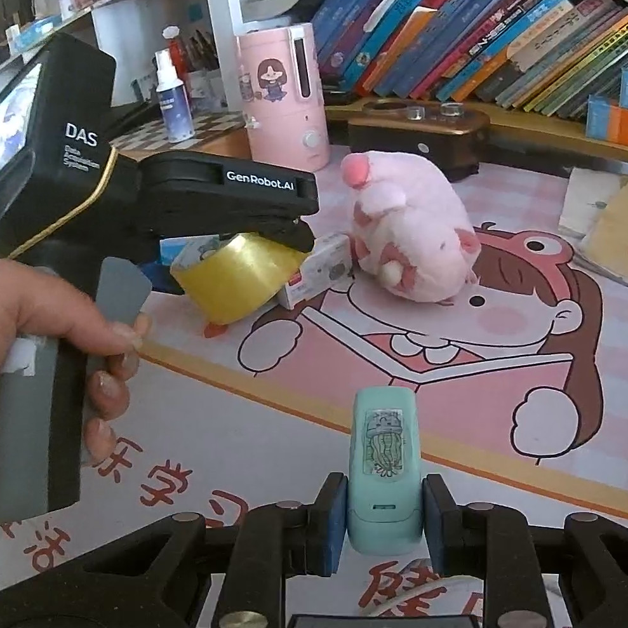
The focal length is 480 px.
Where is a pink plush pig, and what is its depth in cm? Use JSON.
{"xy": [414, 238], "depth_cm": 25.0}
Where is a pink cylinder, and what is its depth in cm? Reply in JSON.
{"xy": [280, 80], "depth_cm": 38.2}
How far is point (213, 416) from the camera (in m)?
0.235
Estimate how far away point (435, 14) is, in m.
0.438
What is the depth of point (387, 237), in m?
0.258
